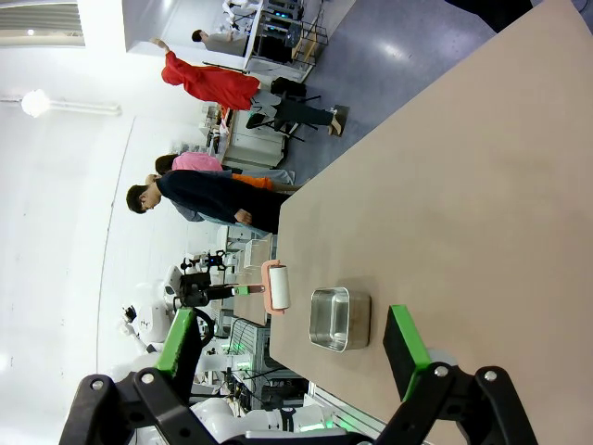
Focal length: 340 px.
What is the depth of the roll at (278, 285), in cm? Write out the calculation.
True span ~ 10.1 cm
Opposite edges: (277, 266), (281, 308)
Span in the image = sqrt((281 - 277)**2 + (308 - 266)**2) = 42 px
Depth = focal length * true span / span in the image = 340 * 10.1 / 42 = 81.8 cm
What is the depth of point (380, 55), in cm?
234.7
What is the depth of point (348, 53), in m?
2.924
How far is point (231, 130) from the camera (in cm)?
390.4
